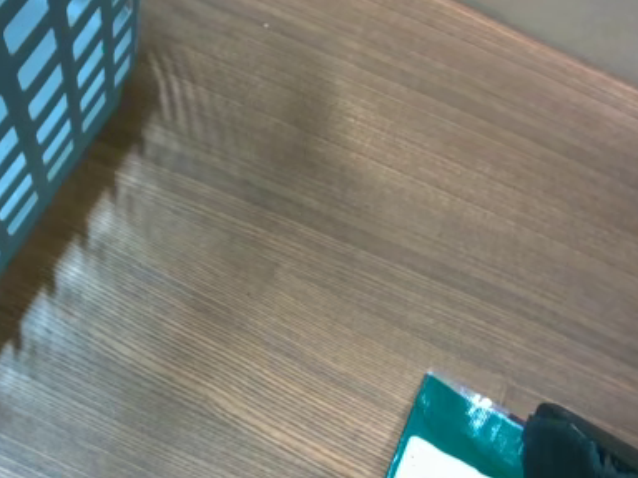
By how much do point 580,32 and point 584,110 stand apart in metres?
0.065

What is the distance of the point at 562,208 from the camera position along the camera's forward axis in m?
0.417

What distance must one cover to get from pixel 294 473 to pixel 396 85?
0.287m

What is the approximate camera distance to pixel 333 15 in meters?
0.436

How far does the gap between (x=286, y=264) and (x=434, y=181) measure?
12.8 centimetres

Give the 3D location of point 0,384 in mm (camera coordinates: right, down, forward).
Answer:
(-180, 82, 283)

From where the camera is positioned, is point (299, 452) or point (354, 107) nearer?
point (299, 452)

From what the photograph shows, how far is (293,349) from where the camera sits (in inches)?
13.04

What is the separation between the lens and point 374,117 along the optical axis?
1.341 ft

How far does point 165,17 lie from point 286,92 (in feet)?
0.360

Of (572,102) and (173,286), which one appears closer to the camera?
(173,286)

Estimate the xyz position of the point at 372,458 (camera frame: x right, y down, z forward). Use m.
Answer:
(0.031, 0.129, 0.319)

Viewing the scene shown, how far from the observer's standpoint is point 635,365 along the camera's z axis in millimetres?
383

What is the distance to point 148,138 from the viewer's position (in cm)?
36.0

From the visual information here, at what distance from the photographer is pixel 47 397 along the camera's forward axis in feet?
0.940

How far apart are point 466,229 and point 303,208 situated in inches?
4.56

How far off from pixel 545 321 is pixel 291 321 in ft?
0.567

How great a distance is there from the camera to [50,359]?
0.294 m

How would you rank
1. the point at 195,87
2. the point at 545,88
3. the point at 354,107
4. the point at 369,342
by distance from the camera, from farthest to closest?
the point at 545,88, the point at 354,107, the point at 195,87, the point at 369,342

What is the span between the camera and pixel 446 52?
448mm

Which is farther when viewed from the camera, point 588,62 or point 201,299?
point 588,62

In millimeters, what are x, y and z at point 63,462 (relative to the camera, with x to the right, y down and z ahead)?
(-139, 123, 277)

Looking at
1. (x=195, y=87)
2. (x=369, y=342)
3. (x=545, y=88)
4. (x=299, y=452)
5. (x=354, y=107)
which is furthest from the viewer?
(x=545, y=88)
